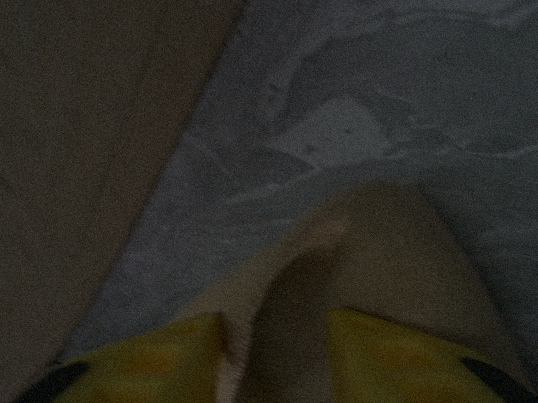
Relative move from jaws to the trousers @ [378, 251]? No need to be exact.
I'd say 2 centimetres right, 3 centimetres up and 0 centimetres back.
